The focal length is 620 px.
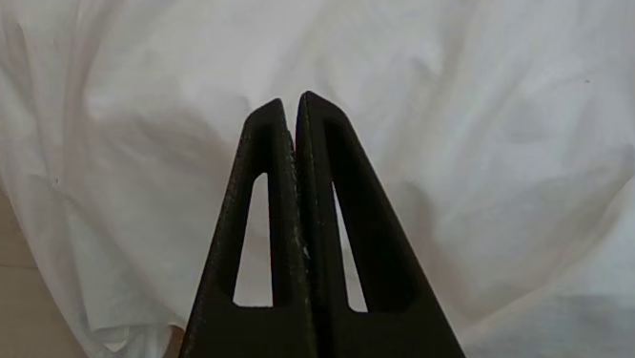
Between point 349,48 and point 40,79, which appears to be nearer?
point 349,48

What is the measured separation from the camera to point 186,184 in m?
0.330

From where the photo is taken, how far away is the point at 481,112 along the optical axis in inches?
10.60

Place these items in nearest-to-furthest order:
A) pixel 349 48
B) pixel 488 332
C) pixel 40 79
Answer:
pixel 488 332, pixel 349 48, pixel 40 79

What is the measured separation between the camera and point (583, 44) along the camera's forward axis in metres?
0.275

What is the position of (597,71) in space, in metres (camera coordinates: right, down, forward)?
(0.114, -0.045, 0.270)

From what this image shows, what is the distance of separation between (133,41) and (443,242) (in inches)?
7.12

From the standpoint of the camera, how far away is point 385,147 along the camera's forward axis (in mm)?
281

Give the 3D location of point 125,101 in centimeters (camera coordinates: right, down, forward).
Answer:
(-10.0, -4.0, 31.4)

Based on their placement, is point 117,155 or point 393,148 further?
point 117,155

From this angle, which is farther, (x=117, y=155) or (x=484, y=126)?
(x=117, y=155)

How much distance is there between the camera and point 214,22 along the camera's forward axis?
0.998 ft

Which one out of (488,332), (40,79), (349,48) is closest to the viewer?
(488,332)

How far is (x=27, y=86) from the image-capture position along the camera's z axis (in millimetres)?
400

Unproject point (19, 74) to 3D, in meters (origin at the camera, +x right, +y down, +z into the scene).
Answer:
(-0.203, -0.071, 0.401)

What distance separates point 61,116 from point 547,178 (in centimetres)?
28.0

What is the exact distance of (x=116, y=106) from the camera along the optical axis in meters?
0.317

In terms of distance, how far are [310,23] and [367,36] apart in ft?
0.096

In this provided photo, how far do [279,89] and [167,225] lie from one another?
0.119m

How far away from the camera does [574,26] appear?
0.279m

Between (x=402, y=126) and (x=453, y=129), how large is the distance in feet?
0.072

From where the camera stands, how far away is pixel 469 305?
26.6 cm

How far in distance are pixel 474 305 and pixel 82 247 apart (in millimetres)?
259
